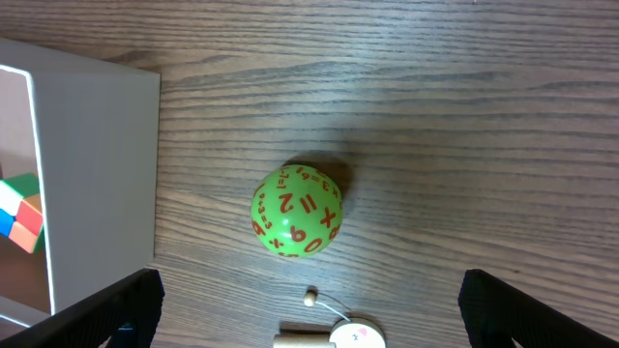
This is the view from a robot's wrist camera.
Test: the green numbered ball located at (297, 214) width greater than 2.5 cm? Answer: yes
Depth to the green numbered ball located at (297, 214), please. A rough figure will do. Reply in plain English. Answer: In camera coordinates, the green numbered ball located at (297, 214) has a depth of 8 in.
